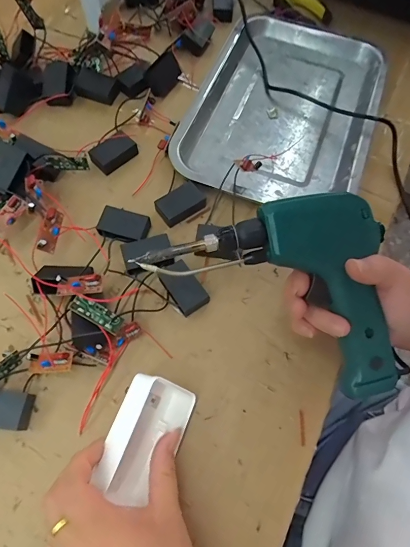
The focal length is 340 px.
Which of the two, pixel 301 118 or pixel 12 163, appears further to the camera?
pixel 301 118

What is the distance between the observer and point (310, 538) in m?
0.32

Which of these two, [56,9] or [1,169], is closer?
[1,169]

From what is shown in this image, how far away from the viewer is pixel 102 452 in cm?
24.1

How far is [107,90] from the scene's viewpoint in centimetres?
41.8

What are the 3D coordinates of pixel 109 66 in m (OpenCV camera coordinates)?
(-0.121, -0.262, 0.431)

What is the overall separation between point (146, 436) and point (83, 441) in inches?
2.05

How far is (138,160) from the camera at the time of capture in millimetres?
399

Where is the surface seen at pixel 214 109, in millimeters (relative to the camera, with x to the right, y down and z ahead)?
(12, -207, 430)

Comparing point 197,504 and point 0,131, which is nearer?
point 197,504

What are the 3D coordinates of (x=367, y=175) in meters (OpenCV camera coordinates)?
(0.189, -0.114, 0.396)

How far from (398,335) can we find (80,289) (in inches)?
10.73

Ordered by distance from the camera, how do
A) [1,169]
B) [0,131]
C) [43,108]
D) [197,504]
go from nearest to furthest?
1. [197,504]
2. [1,169]
3. [0,131]
4. [43,108]

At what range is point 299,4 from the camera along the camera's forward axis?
0.52m

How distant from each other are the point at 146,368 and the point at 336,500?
0.21 metres

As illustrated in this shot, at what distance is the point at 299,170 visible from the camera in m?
0.40

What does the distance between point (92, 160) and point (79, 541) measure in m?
0.35

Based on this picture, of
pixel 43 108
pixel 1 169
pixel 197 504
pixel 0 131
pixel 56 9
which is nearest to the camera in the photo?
pixel 197 504

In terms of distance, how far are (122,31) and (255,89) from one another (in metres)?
0.20

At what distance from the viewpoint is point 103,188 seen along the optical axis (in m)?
0.38

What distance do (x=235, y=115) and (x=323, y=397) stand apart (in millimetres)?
339

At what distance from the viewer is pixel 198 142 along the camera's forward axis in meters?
0.41

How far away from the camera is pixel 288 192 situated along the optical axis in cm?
39.0
